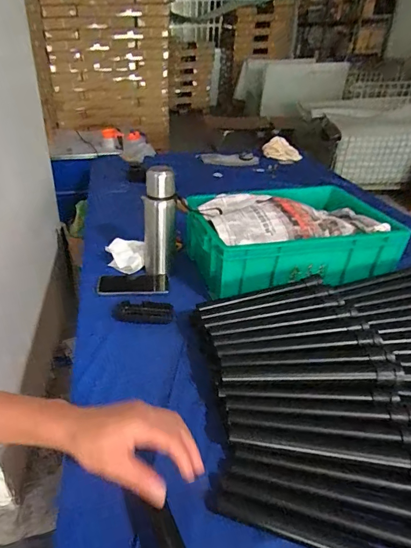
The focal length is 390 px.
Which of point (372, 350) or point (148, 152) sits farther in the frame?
point (148, 152)

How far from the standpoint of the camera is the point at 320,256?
82.5 cm

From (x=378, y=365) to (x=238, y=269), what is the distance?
0.30 m

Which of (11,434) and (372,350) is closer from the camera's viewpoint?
(11,434)

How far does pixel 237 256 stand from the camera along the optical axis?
764 mm

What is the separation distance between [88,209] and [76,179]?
19.07 inches

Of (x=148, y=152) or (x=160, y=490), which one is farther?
(x=148, y=152)

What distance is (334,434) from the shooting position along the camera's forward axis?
0.52 metres

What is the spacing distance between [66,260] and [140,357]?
108.4cm

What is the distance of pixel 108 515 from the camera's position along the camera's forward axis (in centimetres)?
43.0

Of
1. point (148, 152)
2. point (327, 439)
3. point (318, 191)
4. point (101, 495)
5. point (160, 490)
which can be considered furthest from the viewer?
point (148, 152)

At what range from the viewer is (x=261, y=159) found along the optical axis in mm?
1743

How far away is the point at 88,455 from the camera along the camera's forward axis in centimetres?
36.4

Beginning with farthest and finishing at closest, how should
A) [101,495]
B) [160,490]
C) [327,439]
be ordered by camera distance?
[327,439] → [101,495] → [160,490]

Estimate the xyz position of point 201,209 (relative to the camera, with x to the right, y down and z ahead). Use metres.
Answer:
(-0.017, -0.142, 0.922)

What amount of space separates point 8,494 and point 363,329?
3.362 ft

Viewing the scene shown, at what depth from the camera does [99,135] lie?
6.128ft

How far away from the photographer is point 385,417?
54.1 centimetres

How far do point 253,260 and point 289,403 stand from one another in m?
0.31

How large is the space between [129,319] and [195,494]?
0.38 metres

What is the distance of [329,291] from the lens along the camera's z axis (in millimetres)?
748

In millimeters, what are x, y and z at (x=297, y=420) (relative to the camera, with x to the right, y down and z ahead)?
(121, 201, 533)

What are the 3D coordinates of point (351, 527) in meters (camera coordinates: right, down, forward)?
(0.160, 0.286, 0.438)
